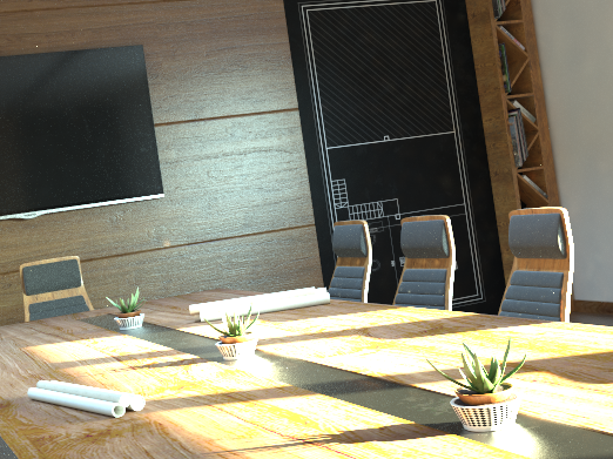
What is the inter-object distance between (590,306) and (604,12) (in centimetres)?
238

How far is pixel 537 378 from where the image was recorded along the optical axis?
2.60 m

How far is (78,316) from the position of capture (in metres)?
5.91

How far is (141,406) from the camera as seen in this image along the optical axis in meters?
2.87

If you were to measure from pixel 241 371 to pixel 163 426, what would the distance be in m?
0.69

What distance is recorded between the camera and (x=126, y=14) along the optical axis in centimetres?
774

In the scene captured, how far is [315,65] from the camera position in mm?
8480

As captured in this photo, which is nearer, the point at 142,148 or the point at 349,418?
the point at 349,418

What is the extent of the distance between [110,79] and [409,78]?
2621mm

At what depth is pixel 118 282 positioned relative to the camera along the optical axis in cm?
768

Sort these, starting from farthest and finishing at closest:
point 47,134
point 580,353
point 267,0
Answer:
point 267,0, point 47,134, point 580,353

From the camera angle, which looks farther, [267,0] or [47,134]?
[267,0]

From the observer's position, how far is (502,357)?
2940 millimetres

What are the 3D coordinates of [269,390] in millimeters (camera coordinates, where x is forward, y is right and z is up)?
(2907, -104, -447)

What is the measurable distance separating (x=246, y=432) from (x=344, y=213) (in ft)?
20.3

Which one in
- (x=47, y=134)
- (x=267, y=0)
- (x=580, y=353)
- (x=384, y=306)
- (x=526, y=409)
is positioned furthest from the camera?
(x=267, y=0)

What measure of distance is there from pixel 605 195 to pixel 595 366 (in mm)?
5955

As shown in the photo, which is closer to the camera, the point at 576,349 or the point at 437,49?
the point at 576,349

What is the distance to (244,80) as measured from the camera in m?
8.12

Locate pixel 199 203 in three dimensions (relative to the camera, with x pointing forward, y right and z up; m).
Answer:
(7.95, -0.83, 0.20)

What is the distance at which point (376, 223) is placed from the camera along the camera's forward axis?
868 centimetres

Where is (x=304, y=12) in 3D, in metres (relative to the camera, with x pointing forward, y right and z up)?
(8.45, -0.02, 1.77)

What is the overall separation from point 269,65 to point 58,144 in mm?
1826
